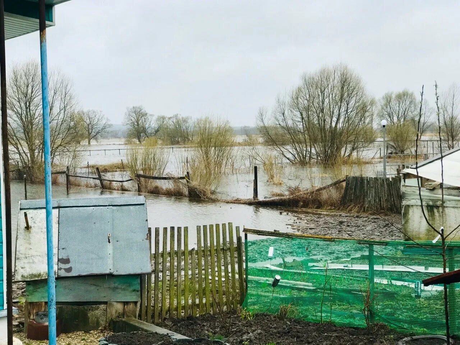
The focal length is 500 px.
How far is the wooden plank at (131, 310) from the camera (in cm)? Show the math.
Edges: (135, 301), (135, 318)
True size ≈ 20.3 cm
Size in the image = 318 - 301 = 17 px
Distance = focal length × true size / size in the image = 500 × 20.3 / 17 = 597.1 cm
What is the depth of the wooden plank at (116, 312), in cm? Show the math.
Edges: (108, 301), (108, 323)
True size ≈ 26.2 cm
Size in the image = 323 - 301 = 22 px
Distance = focal length × true size / size in the image = 500 × 26.2 / 22 = 595.5 cm
